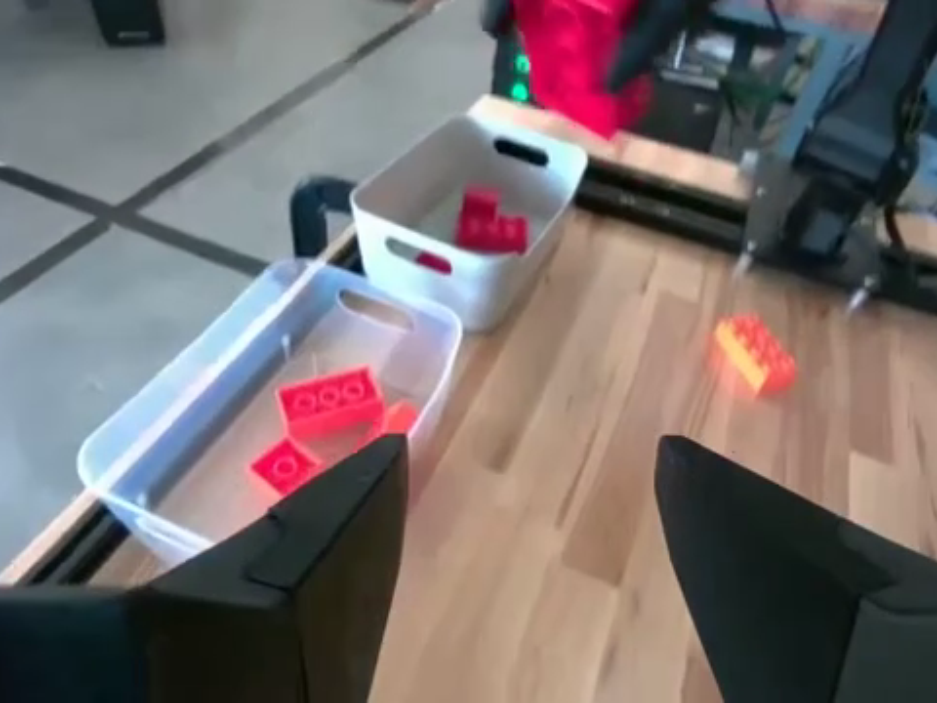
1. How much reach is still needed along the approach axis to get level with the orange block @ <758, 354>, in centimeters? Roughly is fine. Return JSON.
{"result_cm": 37}
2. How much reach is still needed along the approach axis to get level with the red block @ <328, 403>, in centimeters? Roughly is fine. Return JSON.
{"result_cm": 28}
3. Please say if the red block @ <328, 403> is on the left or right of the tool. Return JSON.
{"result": "left"}
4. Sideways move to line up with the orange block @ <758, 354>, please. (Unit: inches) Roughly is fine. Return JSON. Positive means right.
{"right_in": 8}
